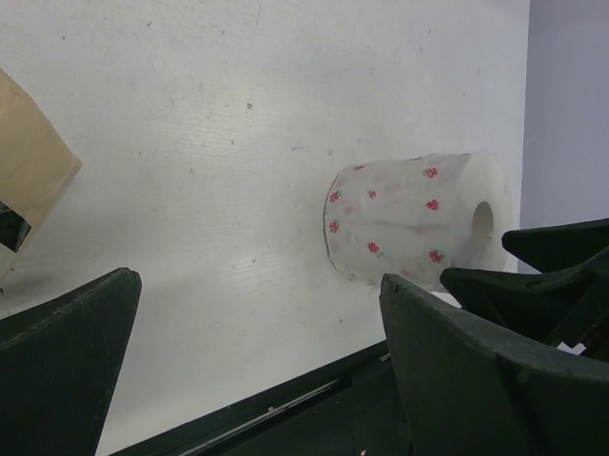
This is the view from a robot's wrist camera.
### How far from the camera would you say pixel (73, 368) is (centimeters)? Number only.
9.7

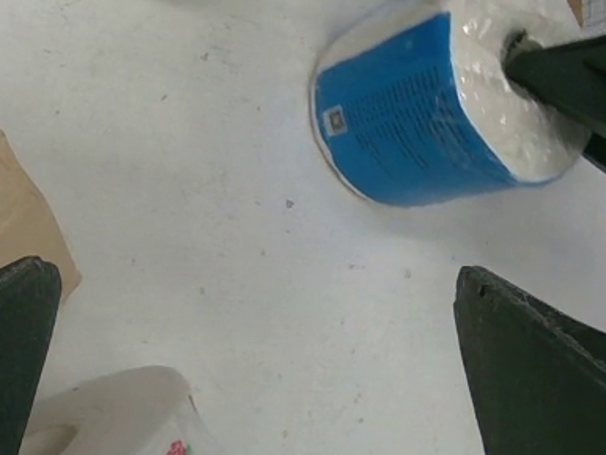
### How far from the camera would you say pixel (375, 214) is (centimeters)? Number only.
39.6

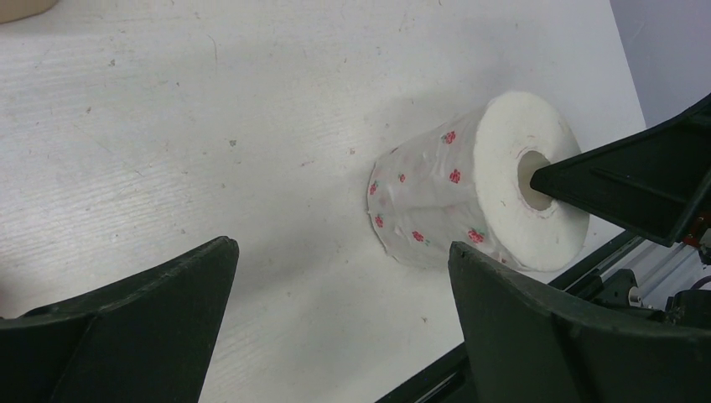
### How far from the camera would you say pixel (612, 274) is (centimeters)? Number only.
44.4

